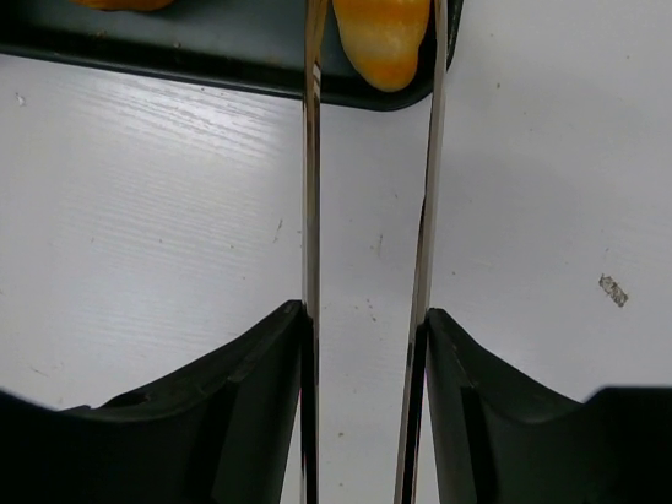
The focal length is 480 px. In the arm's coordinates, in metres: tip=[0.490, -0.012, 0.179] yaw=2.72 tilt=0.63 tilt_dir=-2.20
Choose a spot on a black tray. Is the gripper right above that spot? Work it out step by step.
Black tray: at (231, 34)
Spot straight below the gripper: (335, 219)
Offset right in the picture ≈ -0.056 m
Offset up in the picture ≈ 0.104 m
Picture right, in the arm's axes = (cos(yaw), sin(yaw)) = (cos(2.72), sin(2.72)) = (-0.912, 0.409)
Picture up, in the arm's axes = (-sin(yaw), cos(yaw)) = (-0.409, -0.912)
Move = offset right × picture right + offset up × picture up = -0.056 × (-0.912, 0.409) + 0.104 × (-0.409, -0.912) = (0.009, -0.118) m
New position = tip + move = (0.490, -0.012) + (0.009, -0.118) = (0.499, -0.130) m
Length of the move = √(0.009² + (-0.118)²) = 0.118 m
Lined up (within 0.02 m)? 0.118 ≥ 0.02, so no
